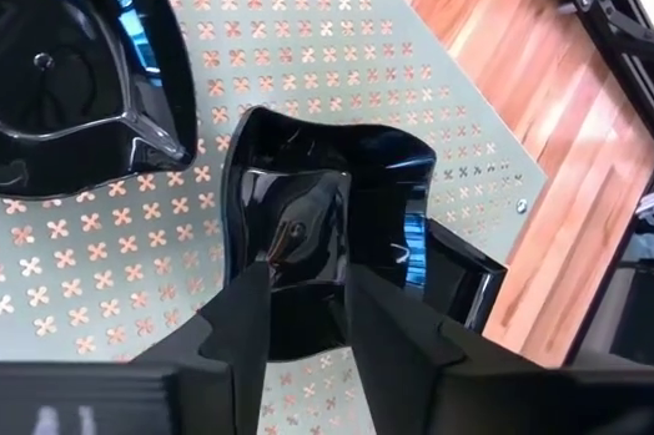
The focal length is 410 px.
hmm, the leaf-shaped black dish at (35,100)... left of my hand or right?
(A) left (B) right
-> A
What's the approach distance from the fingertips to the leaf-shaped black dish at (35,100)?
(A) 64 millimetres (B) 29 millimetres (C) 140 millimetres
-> B
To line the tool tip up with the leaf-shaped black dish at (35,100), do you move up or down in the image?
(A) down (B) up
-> B
